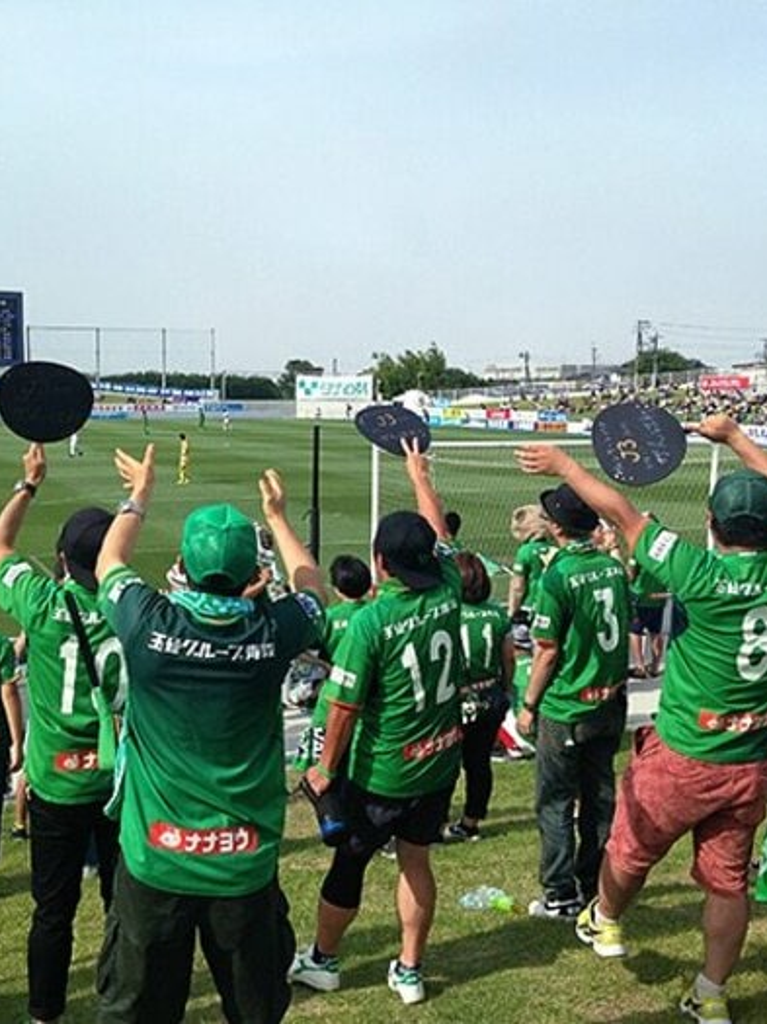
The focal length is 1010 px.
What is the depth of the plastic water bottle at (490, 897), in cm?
506.2
